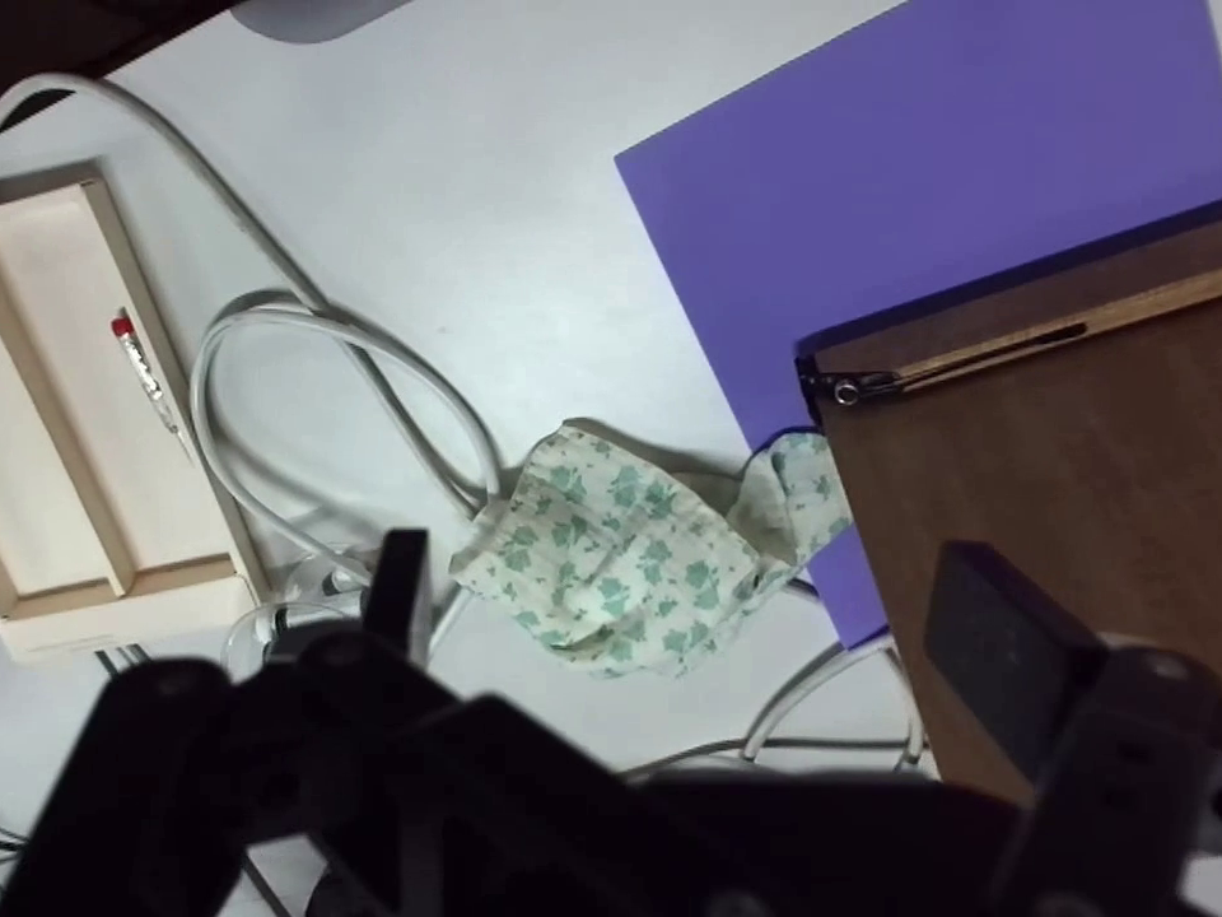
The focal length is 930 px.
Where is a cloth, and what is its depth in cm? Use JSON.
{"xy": [626, 568], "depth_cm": 53.0}
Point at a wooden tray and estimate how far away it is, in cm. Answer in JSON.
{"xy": [89, 517], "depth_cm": 59.9}
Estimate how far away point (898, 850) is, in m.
0.087
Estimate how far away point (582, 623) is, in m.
0.555
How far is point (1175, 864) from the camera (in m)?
0.074
